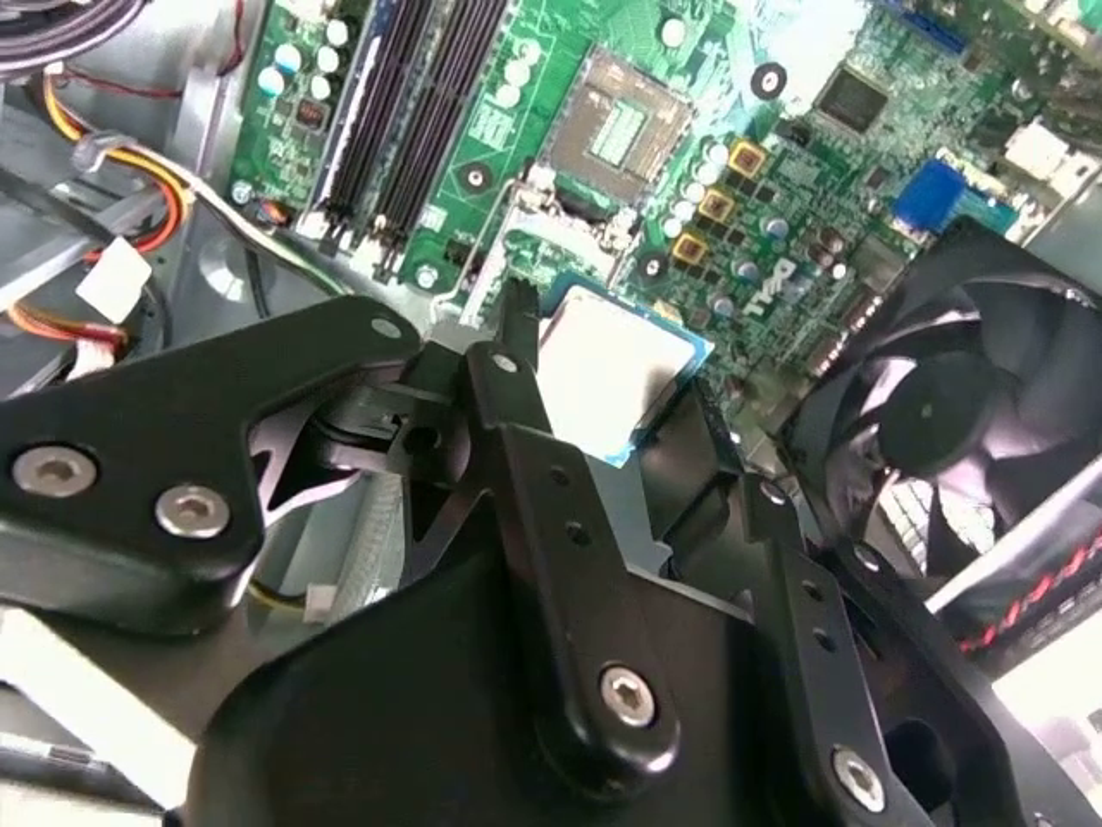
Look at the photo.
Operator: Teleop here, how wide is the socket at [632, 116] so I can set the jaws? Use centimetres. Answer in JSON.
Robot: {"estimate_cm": 4.0}
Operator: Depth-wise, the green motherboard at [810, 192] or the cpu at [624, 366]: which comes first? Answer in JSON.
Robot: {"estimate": "cpu"}
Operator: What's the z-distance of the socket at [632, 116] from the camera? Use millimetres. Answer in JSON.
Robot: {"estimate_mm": 233}
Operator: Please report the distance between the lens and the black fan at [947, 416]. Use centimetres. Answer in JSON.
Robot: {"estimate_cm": 18.1}
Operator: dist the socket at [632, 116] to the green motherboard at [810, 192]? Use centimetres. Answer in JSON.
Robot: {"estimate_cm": 7.3}
